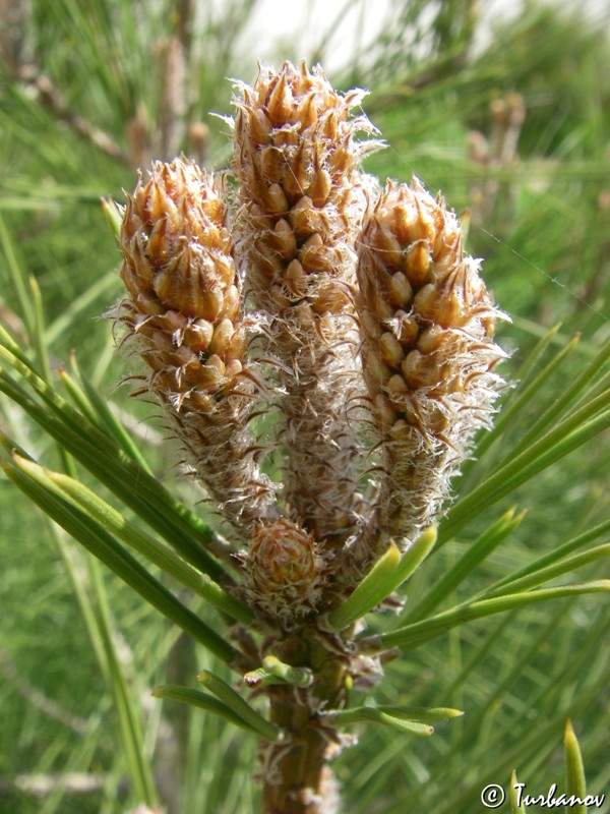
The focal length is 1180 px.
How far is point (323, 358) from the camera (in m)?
0.117
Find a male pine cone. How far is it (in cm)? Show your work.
Position in the image: (318, 336)
Opposite edges: (261, 71), (355, 580)
Size in pixels = √((355 - 261)² + (580 - 71)²) = 518 px
Actual size ≈ 4.8 cm
Depth = focal length × actual size / size in pixels = 1180 × 4.8 / 518 = 10.9 cm
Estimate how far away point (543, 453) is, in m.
0.109
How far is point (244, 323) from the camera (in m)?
0.108
